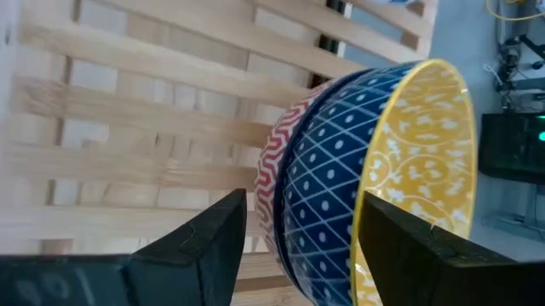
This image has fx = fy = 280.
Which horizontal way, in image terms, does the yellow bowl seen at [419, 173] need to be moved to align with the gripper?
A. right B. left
B
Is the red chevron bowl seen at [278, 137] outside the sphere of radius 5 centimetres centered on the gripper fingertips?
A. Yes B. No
B
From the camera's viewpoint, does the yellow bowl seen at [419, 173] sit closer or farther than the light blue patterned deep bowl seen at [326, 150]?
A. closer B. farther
B
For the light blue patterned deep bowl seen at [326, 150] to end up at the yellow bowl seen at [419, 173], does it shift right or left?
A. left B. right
B
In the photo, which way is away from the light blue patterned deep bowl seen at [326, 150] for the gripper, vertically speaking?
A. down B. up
A
